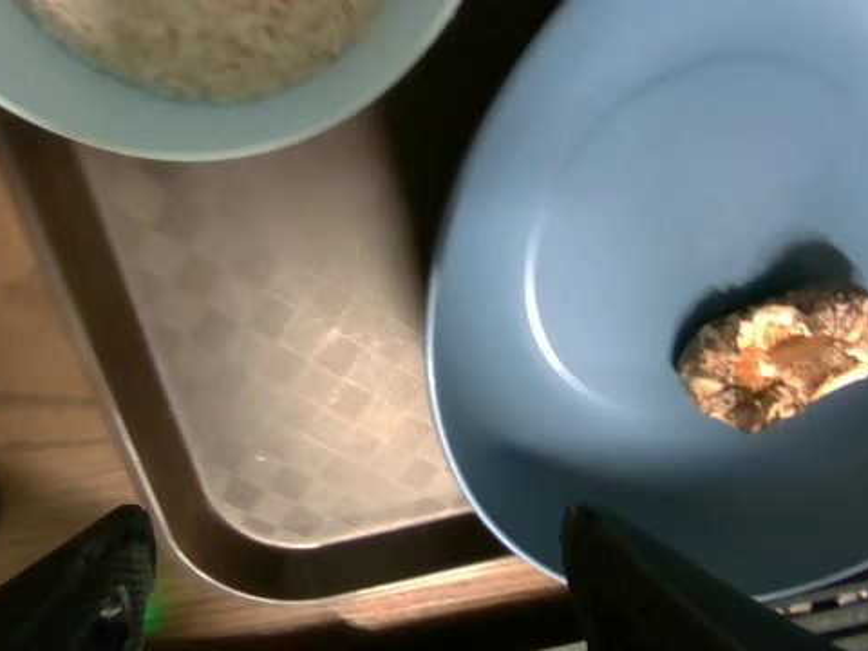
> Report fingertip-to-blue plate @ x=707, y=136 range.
That's about 15.5 centimeters.
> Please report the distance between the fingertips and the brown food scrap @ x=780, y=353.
Distance is 15.9 centimeters.
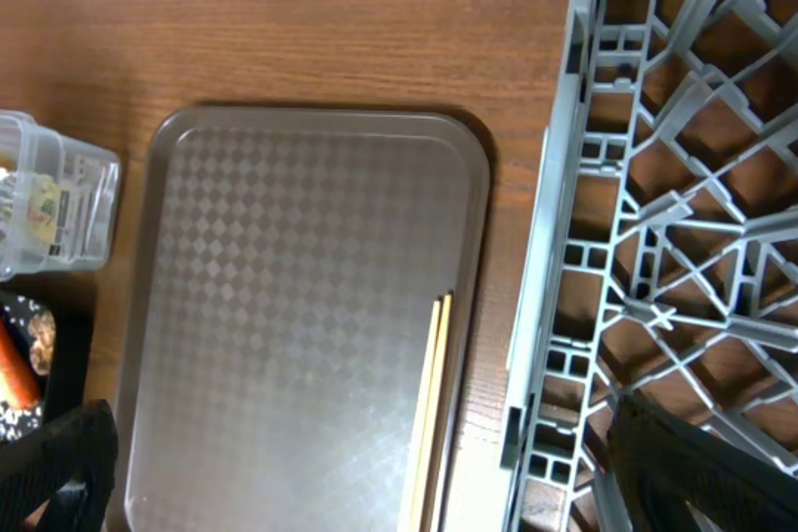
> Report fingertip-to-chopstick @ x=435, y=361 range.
That's about 24.8 centimeters.
